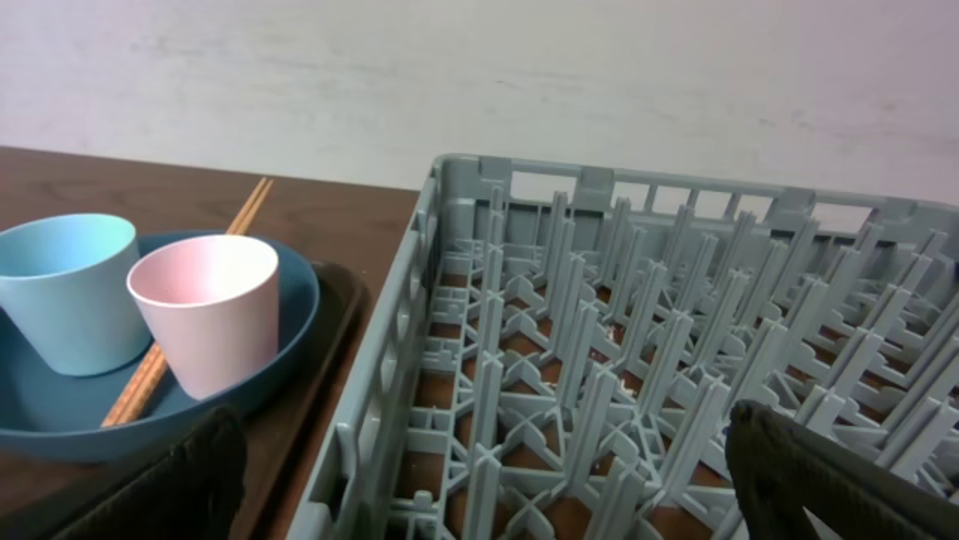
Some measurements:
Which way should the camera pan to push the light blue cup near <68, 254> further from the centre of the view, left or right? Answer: right
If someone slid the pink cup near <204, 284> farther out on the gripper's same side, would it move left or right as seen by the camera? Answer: left
